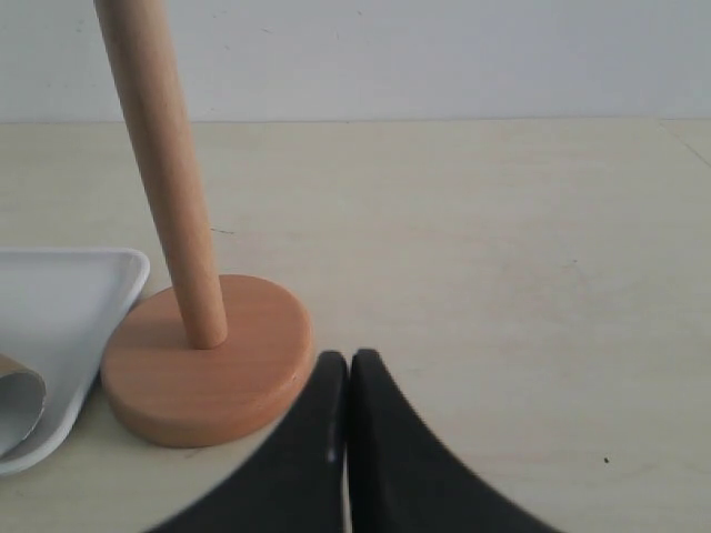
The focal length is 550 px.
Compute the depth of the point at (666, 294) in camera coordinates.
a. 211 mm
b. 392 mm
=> b
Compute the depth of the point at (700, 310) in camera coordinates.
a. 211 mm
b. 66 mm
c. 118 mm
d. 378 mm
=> d
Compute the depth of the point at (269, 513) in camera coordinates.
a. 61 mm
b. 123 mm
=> a
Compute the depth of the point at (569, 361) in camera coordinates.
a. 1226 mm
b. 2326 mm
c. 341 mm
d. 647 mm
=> c
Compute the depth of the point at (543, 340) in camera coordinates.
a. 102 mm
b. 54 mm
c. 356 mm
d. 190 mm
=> c
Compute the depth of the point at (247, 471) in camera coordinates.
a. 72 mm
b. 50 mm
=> a
